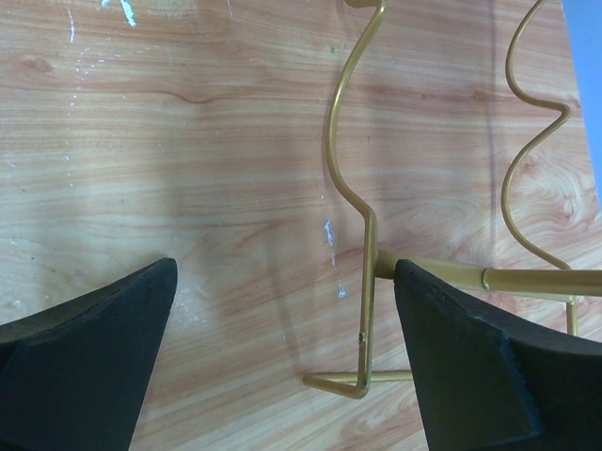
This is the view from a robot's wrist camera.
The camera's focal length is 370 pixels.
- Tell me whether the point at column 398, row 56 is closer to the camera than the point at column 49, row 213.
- nope
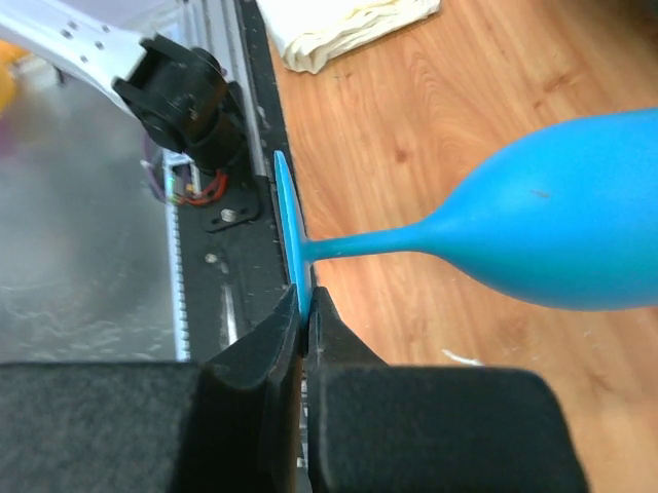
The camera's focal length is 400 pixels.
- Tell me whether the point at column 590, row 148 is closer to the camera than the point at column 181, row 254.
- yep
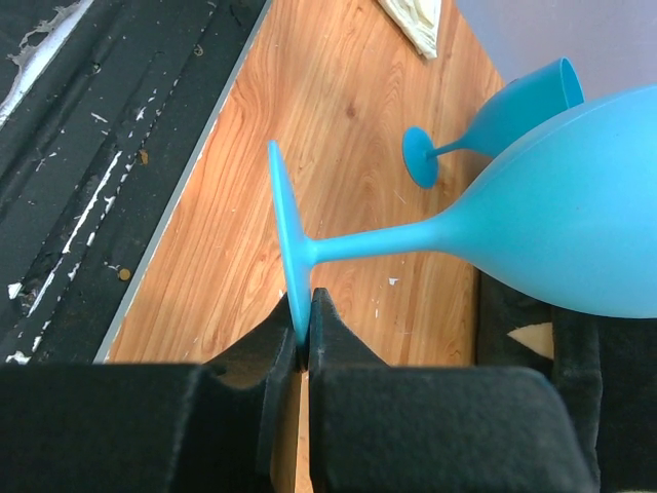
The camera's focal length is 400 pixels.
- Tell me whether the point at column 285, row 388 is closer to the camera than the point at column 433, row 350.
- yep
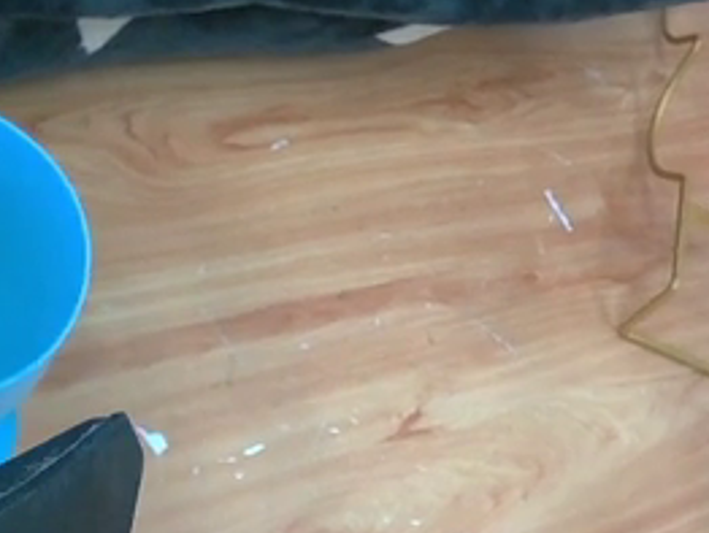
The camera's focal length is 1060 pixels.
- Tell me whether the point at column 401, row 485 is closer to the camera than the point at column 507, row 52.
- yep
